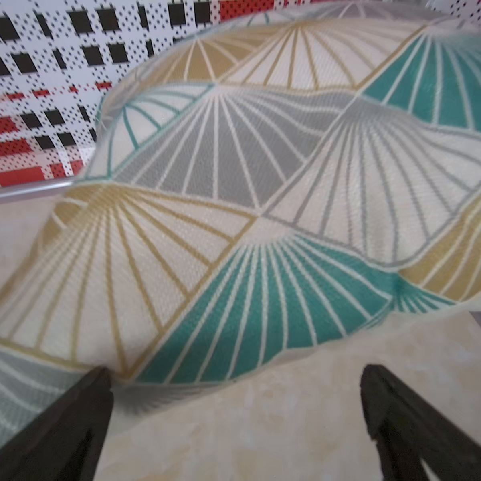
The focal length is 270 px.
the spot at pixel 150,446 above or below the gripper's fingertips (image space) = Below
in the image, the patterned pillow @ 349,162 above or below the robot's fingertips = Above
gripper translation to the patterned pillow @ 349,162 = Right by 2in; up by 3in; forward by 1in
